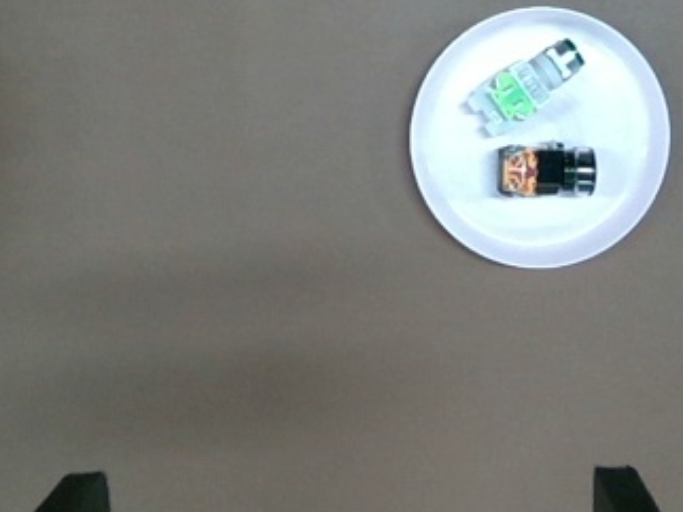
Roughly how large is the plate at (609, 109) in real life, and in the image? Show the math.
Actual size ≈ 18.4 cm
Edges: (539, 7), (539, 266)
Size in the image = 266 - 7 = 259 px
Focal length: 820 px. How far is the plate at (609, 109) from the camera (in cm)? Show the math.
Depth = focal length · actual size / size in the image = 820 · 18.4 / 259 = 58.3 cm
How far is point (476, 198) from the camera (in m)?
0.599
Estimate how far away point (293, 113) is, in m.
0.594
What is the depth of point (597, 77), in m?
0.592
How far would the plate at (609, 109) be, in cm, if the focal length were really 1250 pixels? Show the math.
Depth = focal length · actual size / size in the image = 1250 · 18.4 / 259 = 88.8 cm
